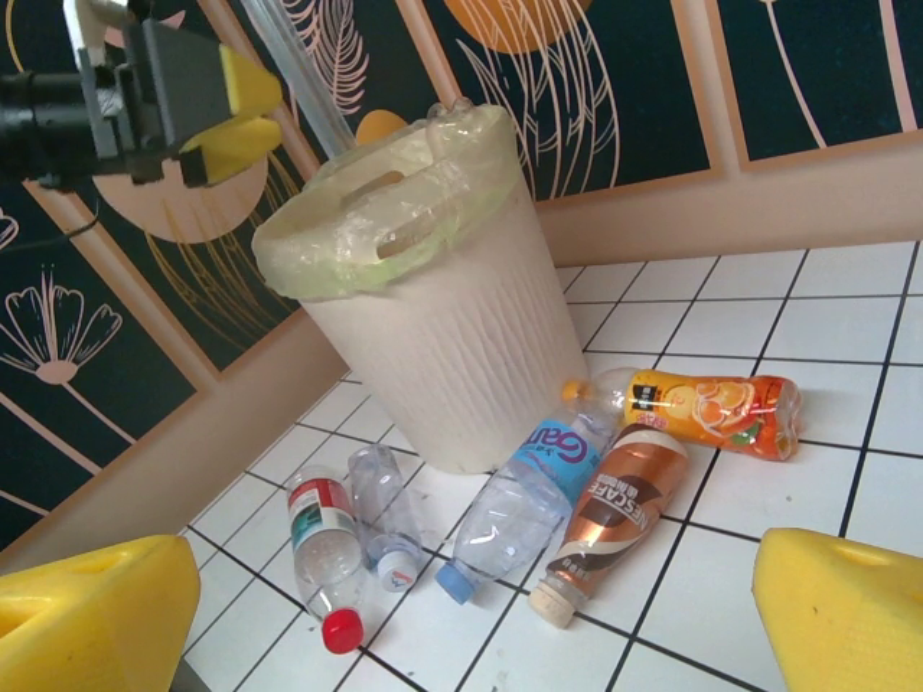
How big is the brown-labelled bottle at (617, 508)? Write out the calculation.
True span ~ 16.4 cm
Edges: (547, 620), (665, 434)
Span in pixels = sqrt((665 - 547)**2 + (620 - 434)**2) = 220 px
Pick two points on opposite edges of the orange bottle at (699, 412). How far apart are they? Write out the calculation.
True span ~ 16.3 cm
Edges: (599, 404), (796, 420)
Span in pixels = sqrt((796 - 599)**2 + (420 - 404)**2) = 198 px
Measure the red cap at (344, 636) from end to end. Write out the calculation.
True span ~ 3.2 cm
Edges: (336, 611), (349, 650)
Span in pixels = sqrt((349 - 336)**2 + (650 - 611)**2) = 41 px
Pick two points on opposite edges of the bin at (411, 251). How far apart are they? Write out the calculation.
True span ~ 22.3 cm
Edges: (352, 368), (532, 208)
Span in pixels = sqrt((532 - 352)**2 + (368 - 208)**2) = 241 px
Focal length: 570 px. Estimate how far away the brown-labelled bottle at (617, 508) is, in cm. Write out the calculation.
Depth = focal length * true span / span in pixels = 570 * 16.4 / 220 = 42.5 cm
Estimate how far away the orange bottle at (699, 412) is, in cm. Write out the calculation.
Depth = focal length * true span / span in pixels = 570 * 16.3 / 198 = 46.9 cm
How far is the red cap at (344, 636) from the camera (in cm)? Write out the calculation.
Depth = focal length * true span / span in pixels = 570 * 3.2 / 41 = 44.5 cm
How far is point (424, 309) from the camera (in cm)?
47.2
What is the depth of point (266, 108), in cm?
31.4
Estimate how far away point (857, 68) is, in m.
0.532
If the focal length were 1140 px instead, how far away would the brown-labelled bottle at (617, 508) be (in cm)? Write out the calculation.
Depth = focal length * true span / span in pixels = 1140 * 16.4 / 220 = 85.0 cm
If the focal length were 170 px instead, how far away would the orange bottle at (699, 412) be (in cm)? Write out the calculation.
Depth = focal length * true span / span in pixels = 170 * 16.3 / 198 = 14.0 cm
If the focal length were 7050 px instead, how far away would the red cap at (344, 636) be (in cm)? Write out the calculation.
Depth = focal length * true span / span in pixels = 7050 * 3.2 / 41 = 550.2 cm
